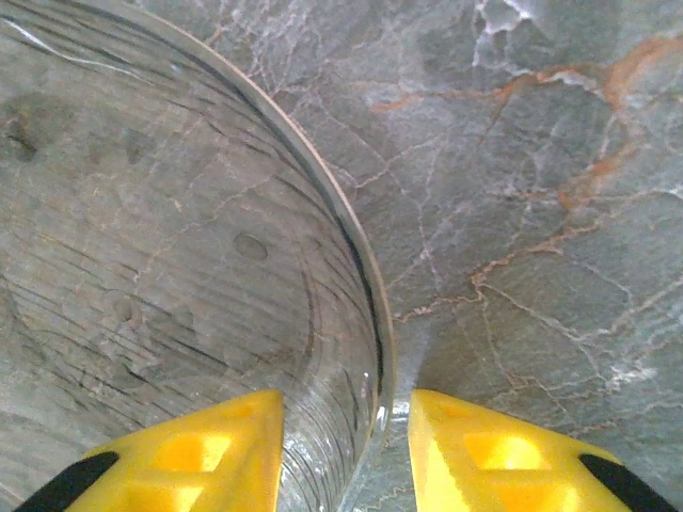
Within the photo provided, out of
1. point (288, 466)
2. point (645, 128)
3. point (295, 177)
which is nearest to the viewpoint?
point (645, 128)

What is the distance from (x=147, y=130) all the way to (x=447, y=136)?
6.3 cm

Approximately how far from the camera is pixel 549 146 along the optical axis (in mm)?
66

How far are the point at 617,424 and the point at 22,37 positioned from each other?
14.6 centimetres

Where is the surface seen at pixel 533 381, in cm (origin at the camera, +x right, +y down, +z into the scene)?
(3.7, 2.5, 8.1)

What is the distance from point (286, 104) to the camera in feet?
0.252

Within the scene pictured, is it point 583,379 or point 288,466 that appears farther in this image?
point 288,466

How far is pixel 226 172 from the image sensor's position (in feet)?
0.282

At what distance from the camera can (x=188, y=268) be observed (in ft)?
0.324

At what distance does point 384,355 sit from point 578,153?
5.3 centimetres

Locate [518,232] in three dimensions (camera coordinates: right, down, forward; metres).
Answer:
(0.030, -0.004, 0.072)

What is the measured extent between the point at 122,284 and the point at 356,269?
0.065 m

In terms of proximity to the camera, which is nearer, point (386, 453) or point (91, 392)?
point (386, 453)

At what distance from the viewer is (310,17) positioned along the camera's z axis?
0.070 metres

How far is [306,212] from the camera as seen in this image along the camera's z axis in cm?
8.4

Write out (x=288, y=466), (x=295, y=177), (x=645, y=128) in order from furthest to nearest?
1. (x=288, y=466)
2. (x=295, y=177)
3. (x=645, y=128)

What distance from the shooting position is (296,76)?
7.5 centimetres

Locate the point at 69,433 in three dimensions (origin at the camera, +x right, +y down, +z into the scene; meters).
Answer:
(-0.095, 0.062, 0.142)

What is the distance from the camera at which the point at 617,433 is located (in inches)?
3.14

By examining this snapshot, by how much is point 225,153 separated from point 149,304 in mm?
48

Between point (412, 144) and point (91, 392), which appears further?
point (91, 392)

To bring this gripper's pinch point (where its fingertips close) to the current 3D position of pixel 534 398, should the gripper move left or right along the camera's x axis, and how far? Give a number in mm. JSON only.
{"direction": "right", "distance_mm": 37}

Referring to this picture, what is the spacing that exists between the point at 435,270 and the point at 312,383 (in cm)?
4.3

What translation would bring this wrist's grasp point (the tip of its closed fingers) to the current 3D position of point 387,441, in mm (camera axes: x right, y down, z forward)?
(10, 10, 5)

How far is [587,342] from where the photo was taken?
0.075 metres

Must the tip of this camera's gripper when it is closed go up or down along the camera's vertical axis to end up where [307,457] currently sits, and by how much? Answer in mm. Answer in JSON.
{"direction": "down", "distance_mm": 19}

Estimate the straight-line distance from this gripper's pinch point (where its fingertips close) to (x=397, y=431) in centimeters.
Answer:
1.4
